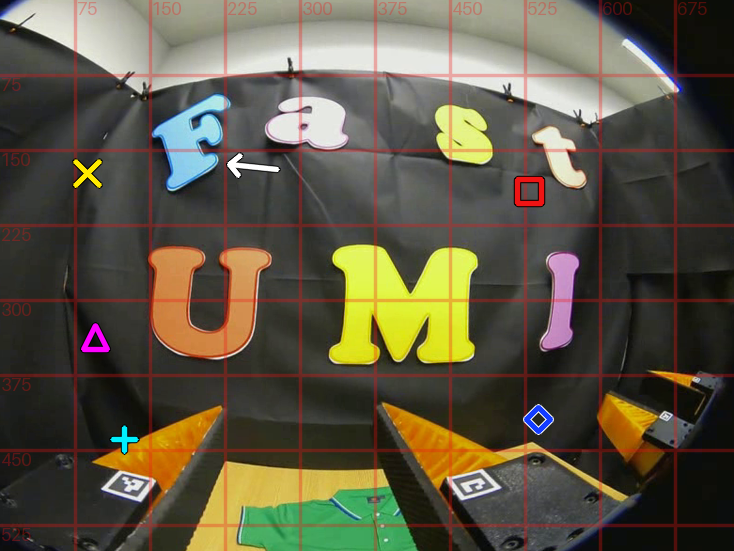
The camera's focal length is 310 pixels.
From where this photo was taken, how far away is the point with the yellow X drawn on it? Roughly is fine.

Around 45 cm.

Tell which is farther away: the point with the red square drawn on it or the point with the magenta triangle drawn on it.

The point with the red square drawn on it.

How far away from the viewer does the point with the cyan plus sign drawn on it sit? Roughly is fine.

Around 41 cm.

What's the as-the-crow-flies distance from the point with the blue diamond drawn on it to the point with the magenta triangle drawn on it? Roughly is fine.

Around 105 cm.

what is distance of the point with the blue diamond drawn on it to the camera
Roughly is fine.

Around 59 cm.

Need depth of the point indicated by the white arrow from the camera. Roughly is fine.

Around 52 cm.

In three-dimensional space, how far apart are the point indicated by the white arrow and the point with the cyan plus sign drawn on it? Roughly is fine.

Around 73 cm.

